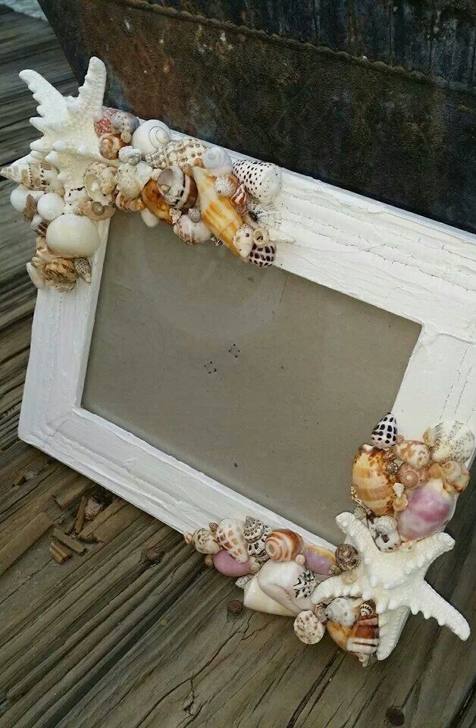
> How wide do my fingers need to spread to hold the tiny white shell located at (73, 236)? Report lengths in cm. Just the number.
2.4
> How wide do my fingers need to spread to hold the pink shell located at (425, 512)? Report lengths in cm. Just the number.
2.5
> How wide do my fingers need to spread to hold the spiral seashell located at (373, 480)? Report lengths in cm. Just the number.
2.1
